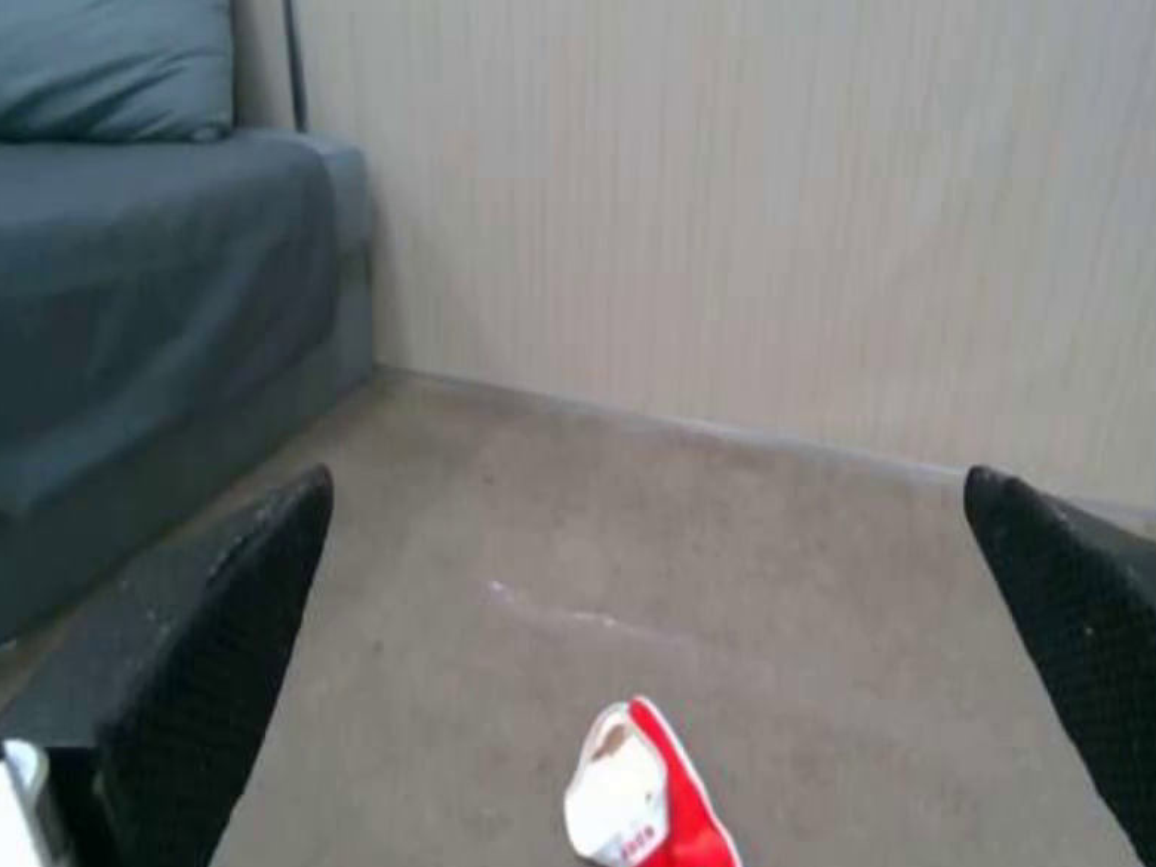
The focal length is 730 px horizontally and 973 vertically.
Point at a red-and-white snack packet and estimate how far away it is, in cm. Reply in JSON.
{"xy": [642, 820], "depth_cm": 53.8}
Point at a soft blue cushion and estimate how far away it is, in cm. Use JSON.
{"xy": [5, 39], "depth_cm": 93.0}
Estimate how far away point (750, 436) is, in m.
1.13
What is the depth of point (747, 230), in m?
1.02
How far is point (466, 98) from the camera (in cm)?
108.7
